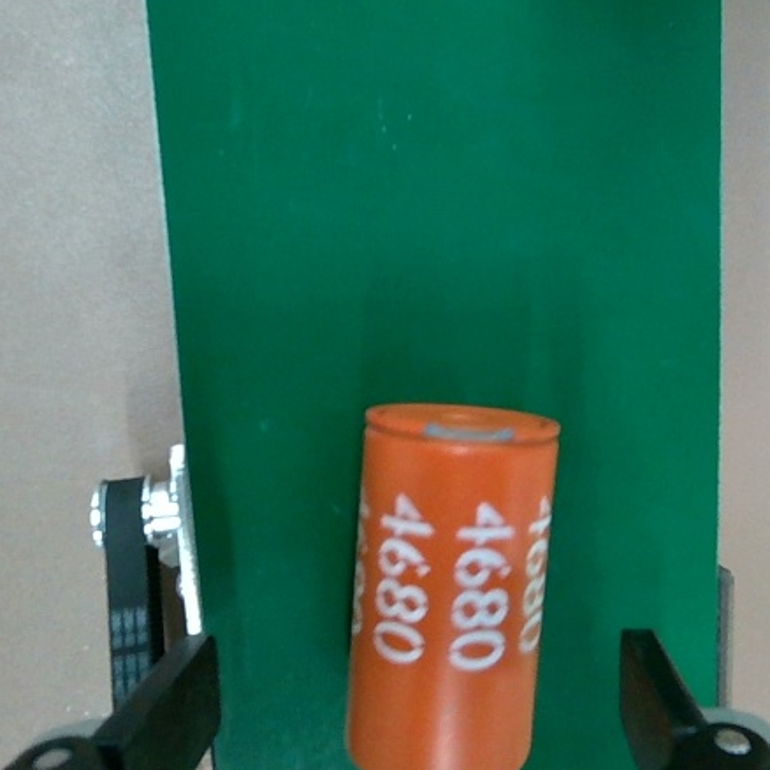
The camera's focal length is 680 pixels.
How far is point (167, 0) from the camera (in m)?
0.150
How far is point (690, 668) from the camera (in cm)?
21.0
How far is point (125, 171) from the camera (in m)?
0.213
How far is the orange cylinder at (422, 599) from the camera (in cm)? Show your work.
Real span: about 4.3 cm
Edge pixels: (354, 594), (542, 608)
Apparent span = sqrt((542 - 354)^2 + (608 - 594)^2) = 189 px
Distance from the camera = focal length * real span / apparent span = 680 * 4.3 / 189 = 15.5 cm
